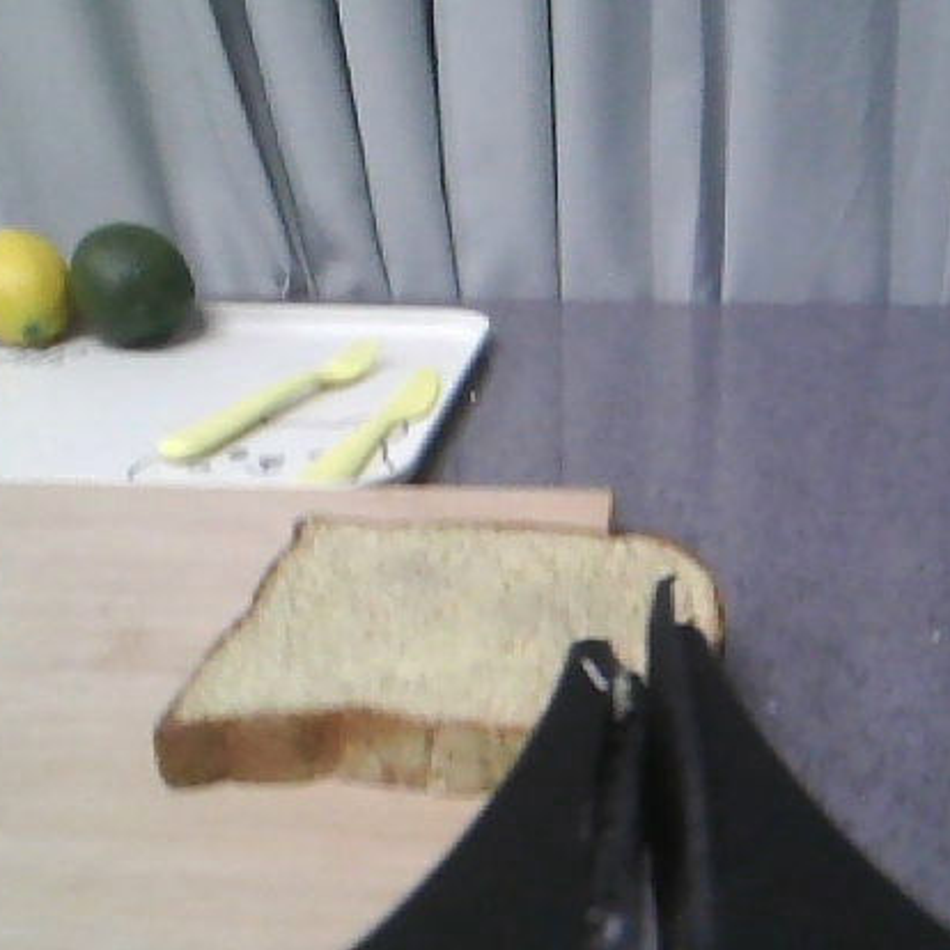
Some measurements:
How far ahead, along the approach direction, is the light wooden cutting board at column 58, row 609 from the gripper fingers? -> 22.2 centimeters
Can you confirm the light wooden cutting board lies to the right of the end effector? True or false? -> false
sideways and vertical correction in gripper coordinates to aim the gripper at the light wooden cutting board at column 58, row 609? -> 18.6 centimeters left, then 11.8 centimeters down
